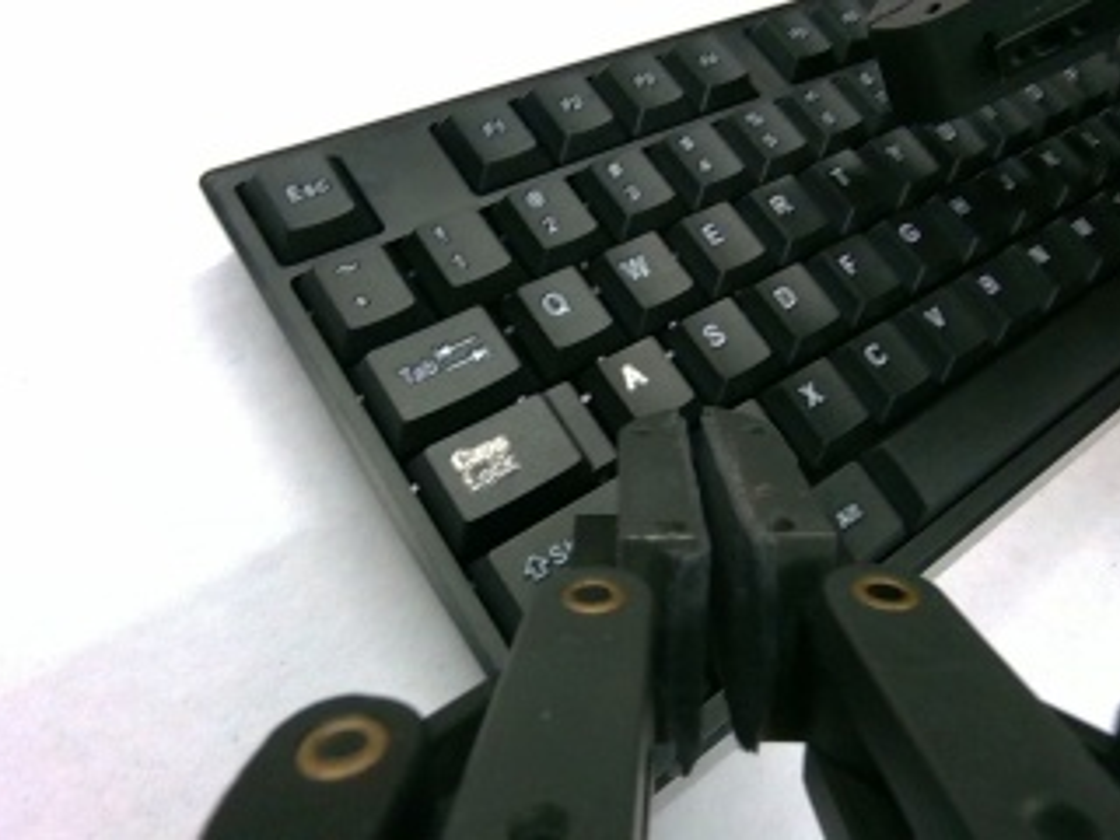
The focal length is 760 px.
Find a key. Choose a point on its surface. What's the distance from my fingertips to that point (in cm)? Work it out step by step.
Where the fingertips would meet: pixel (699, 464), depth ~ 11.2 cm
Key: pixel (502, 470), depth ~ 11.9 cm
Ahead = object depth - fingertip depth = 11.9 - 11.2 = 0.7 cm
Right of the fingertips ~ -3.0 cm
Down from the fingertips ~ 0.1 cm
Straight-line distance = sqrt(ahead**2 + right**2 + down**2) = sqrt(0.7**2 + (-3.0)**2 + 0.1**2) = 3.1 cm
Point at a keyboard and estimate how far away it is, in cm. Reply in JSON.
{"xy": [663, 229], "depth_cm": 15.2}
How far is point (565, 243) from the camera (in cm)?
14.0
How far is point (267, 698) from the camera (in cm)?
11.4
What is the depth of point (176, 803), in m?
0.10
